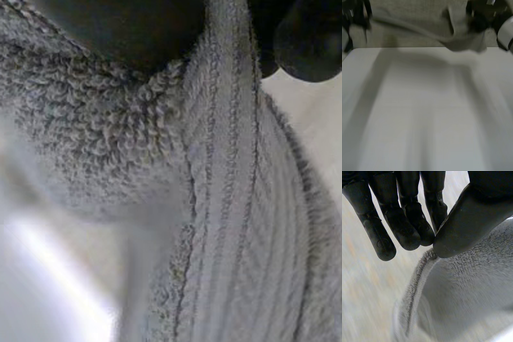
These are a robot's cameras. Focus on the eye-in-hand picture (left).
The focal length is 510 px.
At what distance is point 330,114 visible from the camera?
1.869 ft

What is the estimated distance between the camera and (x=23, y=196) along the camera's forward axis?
31.07 inches

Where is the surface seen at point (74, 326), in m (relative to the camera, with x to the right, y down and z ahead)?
(-0.108, 0.177, 0.626)

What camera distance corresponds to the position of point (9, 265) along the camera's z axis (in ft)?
2.150

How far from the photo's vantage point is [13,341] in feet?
1.838

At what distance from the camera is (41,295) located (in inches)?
25.30

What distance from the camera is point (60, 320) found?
62.1 centimetres

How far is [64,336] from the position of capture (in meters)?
0.605

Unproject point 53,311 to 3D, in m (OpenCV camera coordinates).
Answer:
(-0.131, 0.159, 0.628)

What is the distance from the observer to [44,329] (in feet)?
1.955

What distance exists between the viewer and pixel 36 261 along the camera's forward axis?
69.0 centimetres
